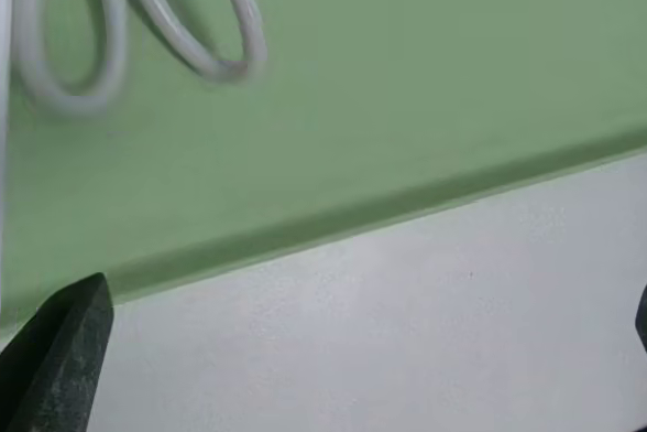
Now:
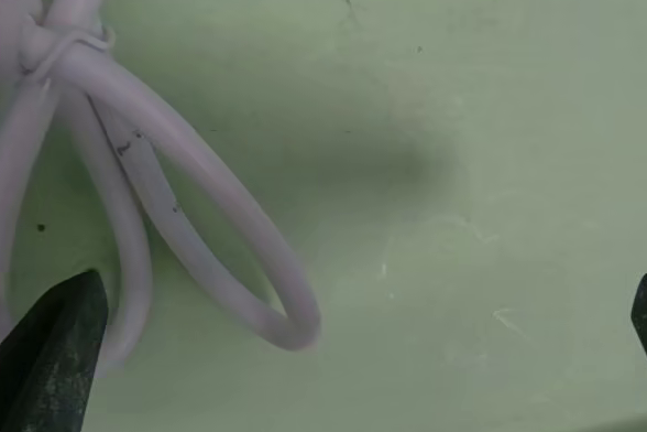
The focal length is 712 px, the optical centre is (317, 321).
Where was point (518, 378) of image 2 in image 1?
[404, 131]
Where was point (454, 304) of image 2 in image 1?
[352, 67]
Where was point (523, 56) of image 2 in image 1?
out of view
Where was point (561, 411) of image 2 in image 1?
[438, 160]
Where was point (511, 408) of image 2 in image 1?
[402, 156]
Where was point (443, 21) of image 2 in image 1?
out of view
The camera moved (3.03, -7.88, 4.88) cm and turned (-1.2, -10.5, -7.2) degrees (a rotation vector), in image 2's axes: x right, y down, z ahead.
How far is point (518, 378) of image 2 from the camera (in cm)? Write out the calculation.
Same point in image 1: (404, 131)
Lens distortion: small
Corrected for the turn = (404, 131) rotated by (1.2, 10.5, 7.2) degrees = (567, 128)
Shift in y = 128 - 378 = -250 px
Pixels from centre = 128 - 321 = -193 px
Depth = (focal length * move down - pixels from centre * move ahead) / shift = (712 * (-7.88) - (-193) * 4.88) / (-250) = (-5610.56 - (-941.84)) / (-250) = -4668.72 / (-250) = 18.7 cm
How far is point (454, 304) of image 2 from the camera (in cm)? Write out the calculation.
Same point in image 1: (352, 67)
Lens distortion: small
Corrected for the turn = (352, 67) rotated by (1.2, 10.5, 7.2) degrees = (520, 57)
Shift in y = 57 - 304 = -247 px
Pixels from centre = 57 - 321 = -264 px
Depth = (focal length * move down - pixels from centre * move ahead) / shift = (712 * (-7.88) - (-264) * 4.88) / (-247) = (-5610.56 - (-1288.32)) / (-247) = -4322.24 / (-247) = 17.5 cm
